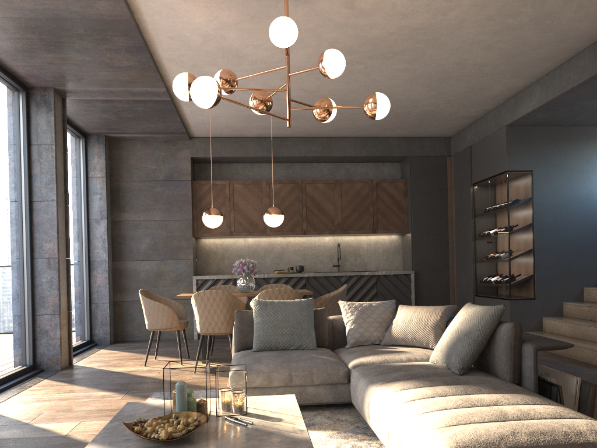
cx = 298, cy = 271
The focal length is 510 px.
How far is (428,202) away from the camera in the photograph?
811 centimetres

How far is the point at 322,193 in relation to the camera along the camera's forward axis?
26.6 feet

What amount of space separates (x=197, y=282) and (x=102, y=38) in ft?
13.1

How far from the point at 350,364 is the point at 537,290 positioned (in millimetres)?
3845

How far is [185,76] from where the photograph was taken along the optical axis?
3.52 m

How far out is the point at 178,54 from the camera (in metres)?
4.82

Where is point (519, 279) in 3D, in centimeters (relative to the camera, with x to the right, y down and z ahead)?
(278, 10, 648)

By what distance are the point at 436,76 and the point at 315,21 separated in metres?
1.88

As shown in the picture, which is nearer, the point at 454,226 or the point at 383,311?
the point at 383,311

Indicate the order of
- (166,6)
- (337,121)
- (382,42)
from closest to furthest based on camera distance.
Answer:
(166,6) → (382,42) → (337,121)

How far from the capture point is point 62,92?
221 inches

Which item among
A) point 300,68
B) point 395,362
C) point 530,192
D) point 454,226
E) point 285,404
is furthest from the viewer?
point 454,226

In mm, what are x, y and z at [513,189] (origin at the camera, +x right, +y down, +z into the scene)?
(2706, -1029, 6468)

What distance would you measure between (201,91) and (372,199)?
5429 millimetres

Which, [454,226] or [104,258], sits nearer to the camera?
[104,258]

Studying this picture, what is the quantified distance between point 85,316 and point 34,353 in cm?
185

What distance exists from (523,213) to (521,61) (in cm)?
199

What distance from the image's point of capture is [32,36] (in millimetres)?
4276

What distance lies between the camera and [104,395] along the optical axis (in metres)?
4.32

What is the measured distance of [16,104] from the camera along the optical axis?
206 inches

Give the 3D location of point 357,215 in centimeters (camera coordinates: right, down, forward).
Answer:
(94, -88, 817)

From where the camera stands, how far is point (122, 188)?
7.70 meters

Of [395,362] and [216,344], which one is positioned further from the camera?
[216,344]
